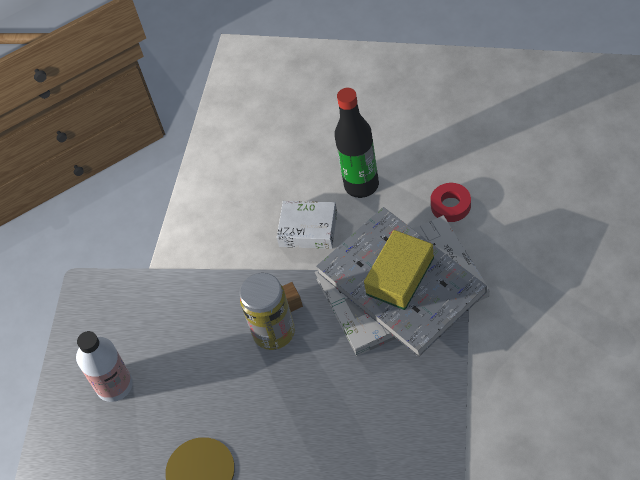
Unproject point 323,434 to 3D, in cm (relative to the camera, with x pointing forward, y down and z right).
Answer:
(174.5, 28.9, 0.5)

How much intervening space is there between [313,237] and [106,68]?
1.126 m

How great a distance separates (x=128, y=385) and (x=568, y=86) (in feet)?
2.992

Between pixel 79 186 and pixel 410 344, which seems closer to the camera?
pixel 410 344

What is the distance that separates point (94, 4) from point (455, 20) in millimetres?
1131

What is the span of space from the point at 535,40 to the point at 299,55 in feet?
4.435

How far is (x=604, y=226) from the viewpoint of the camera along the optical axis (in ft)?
6.182

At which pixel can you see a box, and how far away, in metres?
[307,224], 1.924 metres

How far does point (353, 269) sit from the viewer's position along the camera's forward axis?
184.6cm

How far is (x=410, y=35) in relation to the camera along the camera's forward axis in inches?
134.14

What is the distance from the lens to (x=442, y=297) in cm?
179.7

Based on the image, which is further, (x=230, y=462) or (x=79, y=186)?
(x=79, y=186)

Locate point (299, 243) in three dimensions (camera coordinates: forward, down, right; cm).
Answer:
(192.5, 0.6, -3.4)

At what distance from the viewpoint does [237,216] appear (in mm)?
1988

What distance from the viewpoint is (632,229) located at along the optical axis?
73.80 inches

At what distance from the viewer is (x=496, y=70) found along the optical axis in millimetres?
2092

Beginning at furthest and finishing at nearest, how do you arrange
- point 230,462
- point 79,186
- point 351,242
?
1. point 79,186
2. point 351,242
3. point 230,462

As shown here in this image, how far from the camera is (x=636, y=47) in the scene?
3274 millimetres
